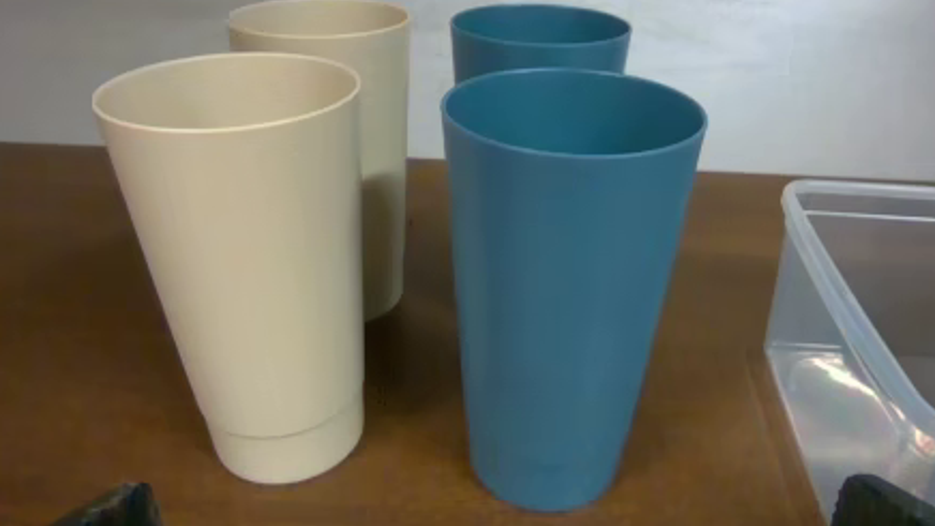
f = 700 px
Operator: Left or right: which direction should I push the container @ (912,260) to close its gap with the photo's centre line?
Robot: left
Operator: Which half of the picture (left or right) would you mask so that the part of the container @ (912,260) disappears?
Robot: right
